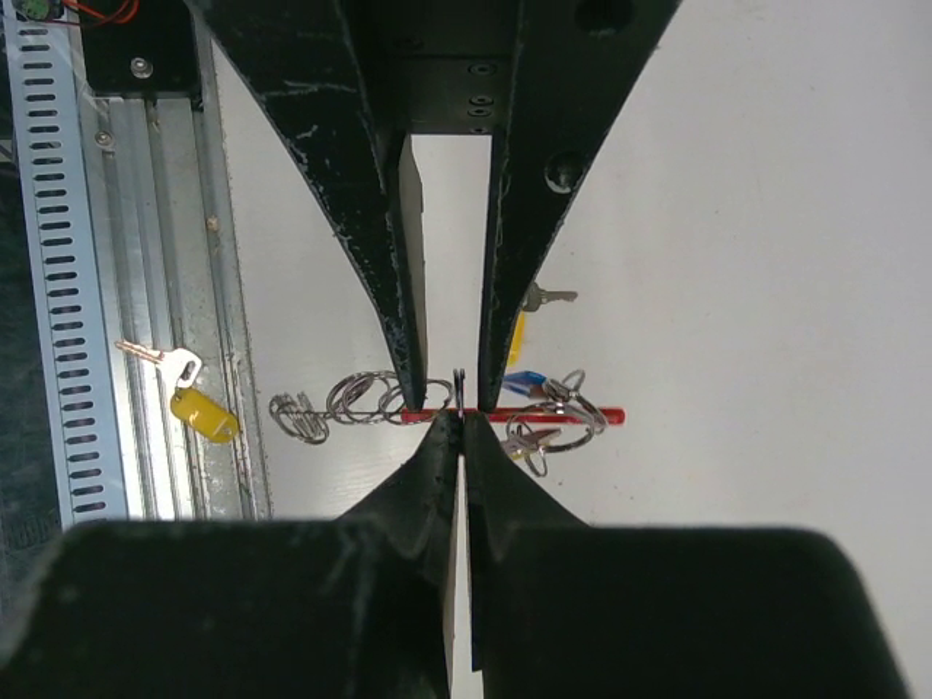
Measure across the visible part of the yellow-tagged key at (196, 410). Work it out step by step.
True span ~ 4.7 cm
Edge pixels: (175, 395), (233, 436)
Apparent span = sqrt((233 - 175)**2 + (436 - 395)**2) = 71 px
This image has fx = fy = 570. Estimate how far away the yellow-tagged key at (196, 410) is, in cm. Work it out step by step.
Distance from the camera = focal length * true span / apparent span = 570 * 4.7 / 71 = 37.7 cm
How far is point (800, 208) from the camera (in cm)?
51.5
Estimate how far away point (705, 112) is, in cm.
49.7
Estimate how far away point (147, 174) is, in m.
0.388
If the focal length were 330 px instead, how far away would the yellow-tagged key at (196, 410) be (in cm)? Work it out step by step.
Distance from the camera = focal length * true span / apparent span = 330 * 4.7 / 71 = 21.8 cm
